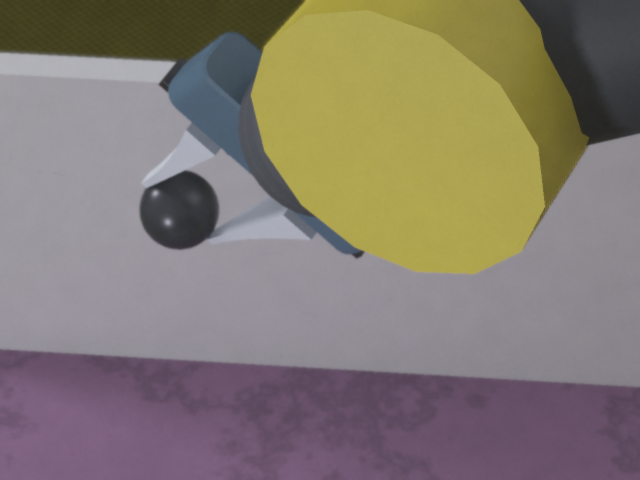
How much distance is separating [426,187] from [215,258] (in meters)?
0.573

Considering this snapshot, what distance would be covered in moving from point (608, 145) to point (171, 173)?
34.3 centimetres

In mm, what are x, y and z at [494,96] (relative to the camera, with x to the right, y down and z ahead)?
(52, -43, 492)

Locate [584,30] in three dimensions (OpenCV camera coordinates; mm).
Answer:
(81, -64, 499)

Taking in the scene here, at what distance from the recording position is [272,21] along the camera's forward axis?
266.7 cm

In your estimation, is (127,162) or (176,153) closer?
(176,153)

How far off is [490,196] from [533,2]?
6.2 cm

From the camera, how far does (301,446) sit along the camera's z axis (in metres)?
1.120

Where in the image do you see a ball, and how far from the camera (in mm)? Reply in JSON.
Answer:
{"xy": [179, 211], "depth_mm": 792}

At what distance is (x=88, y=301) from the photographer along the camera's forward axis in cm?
113.4

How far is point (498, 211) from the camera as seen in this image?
0.522 m

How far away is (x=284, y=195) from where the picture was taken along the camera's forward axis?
649 mm

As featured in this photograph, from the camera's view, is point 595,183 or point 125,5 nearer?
point 595,183

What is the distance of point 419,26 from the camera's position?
1.606 feet

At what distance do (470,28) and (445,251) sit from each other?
3.39 inches

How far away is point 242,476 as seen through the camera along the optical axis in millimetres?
1101

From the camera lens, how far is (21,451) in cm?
111.3

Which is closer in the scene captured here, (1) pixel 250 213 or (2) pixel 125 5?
(1) pixel 250 213
